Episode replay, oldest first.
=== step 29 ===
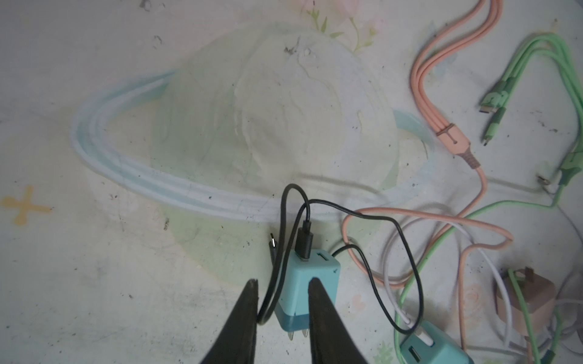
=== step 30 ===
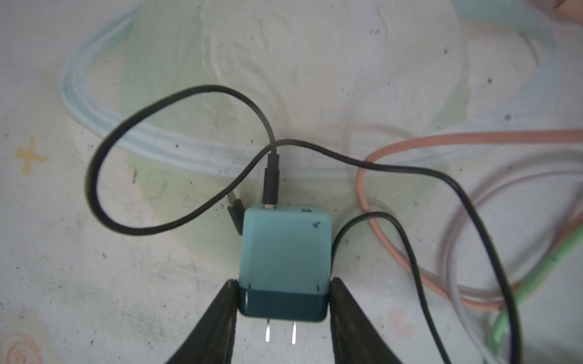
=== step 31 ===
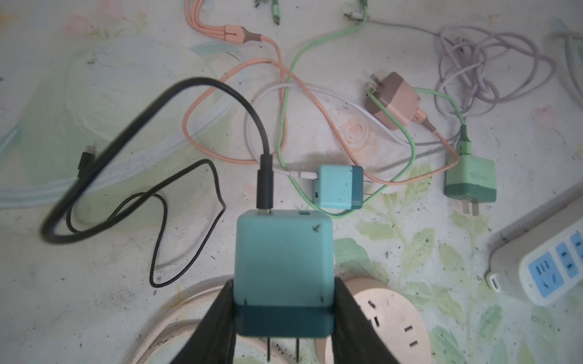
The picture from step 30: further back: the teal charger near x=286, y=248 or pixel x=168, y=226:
Pixel x=168, y=226.
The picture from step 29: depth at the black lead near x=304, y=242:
145 mm.
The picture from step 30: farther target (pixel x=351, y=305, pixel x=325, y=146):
Pixel x=325, y=146.
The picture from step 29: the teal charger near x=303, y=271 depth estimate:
136 mm.
